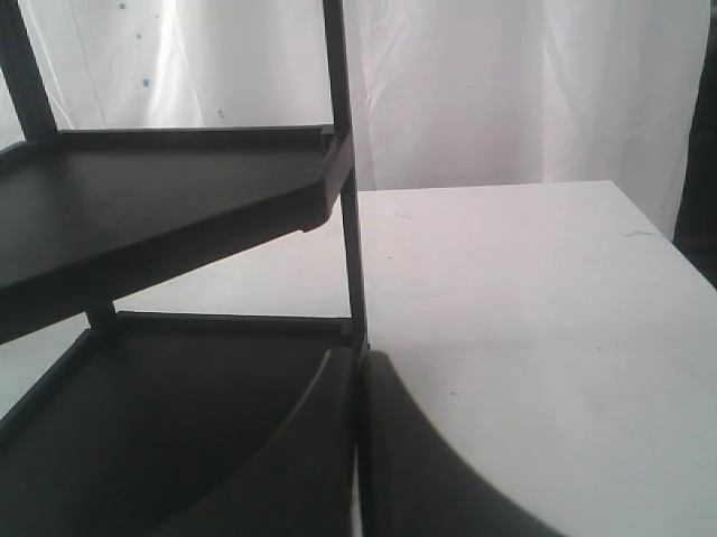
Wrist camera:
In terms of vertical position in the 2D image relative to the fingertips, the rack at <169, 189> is further up.
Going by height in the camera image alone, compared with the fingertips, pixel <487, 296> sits higher.
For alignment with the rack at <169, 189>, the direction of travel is left.
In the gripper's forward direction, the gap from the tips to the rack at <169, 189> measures 16.4cm.
